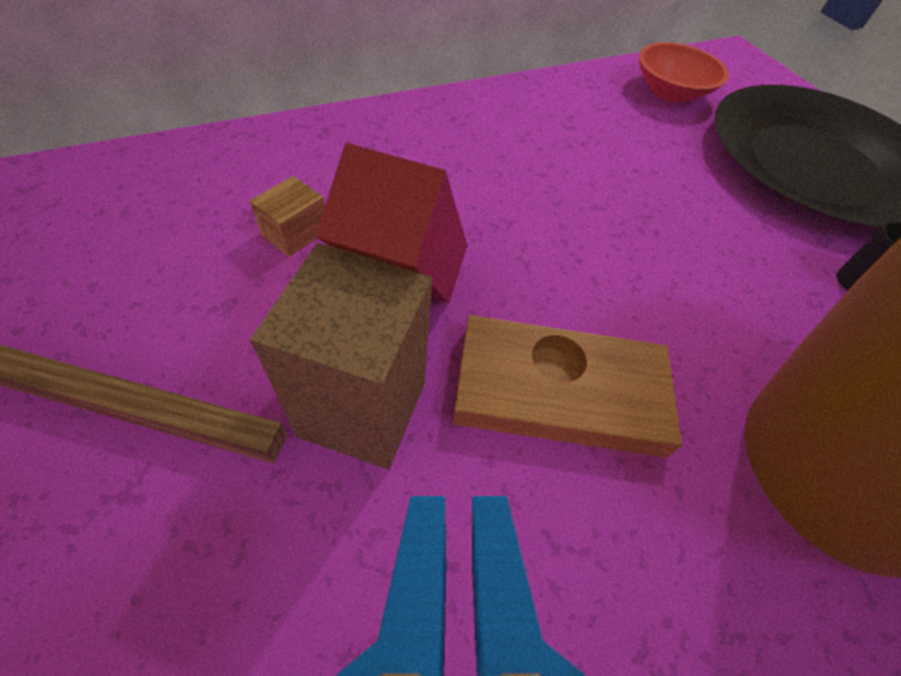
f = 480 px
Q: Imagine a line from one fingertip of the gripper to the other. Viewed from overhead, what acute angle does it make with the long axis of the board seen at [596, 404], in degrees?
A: 8 degrees
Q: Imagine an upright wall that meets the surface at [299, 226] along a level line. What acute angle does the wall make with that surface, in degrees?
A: 0 degrees
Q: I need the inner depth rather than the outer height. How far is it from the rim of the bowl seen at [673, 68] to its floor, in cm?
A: 2.6 centimetres
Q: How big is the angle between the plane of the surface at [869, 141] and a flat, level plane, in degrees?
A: 22 degrees
